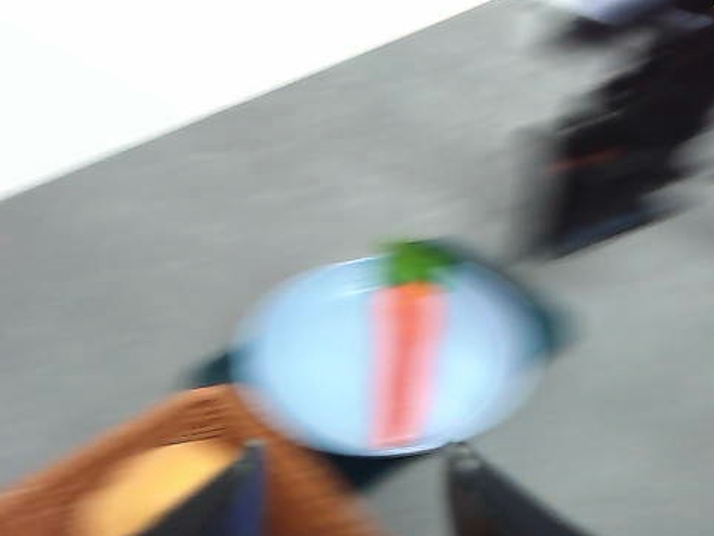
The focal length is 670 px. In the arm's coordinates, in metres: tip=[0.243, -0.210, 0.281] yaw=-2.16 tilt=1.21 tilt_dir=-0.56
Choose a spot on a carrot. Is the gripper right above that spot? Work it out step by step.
Carrot: at (406, 362)
Going straight down, the gripper lands: below the image
Offset right in the image ≈ 0.021 m
Offset up in the image ≈ 0.283 m
Image right, in the arm's axes = (cos(yaw), sin(yaw)) = (cos(-2.16), sin(-2.16)) = (-0.556, -0.831)
Image up, in the arm's axes = (-sin(yaw), cos(yaw)) = (0.831, -0.556)
Move = offset right * image right + offset up * image up = 0.021 * (-0.556, -0.831) + 0.283 * (0.831, -0.556) = (0.223, -0.175) m
Goal = tip + move = (0.243, -0.210) + (0.223, -0.175) = (0.466, -0.385) m
Distance to move = sqrt(0.223^2 + (-0.175)^2) = 0.283 m
Lined up (within 0.02 m)? 0.283 >= 0.02, so no
